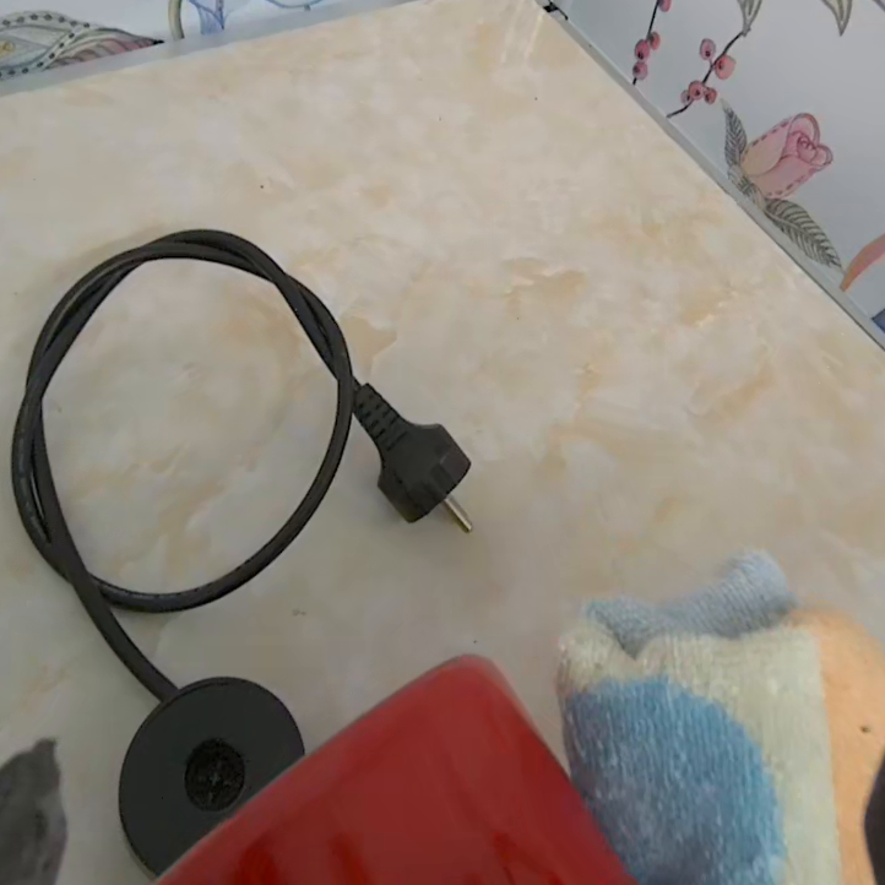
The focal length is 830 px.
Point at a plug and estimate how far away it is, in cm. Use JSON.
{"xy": [421, 456], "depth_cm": 34.6}
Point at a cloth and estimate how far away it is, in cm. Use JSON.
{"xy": [731, 696], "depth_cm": 14.2}
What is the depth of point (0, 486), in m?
0.323
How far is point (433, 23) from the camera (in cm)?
57.2
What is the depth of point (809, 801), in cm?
13.8
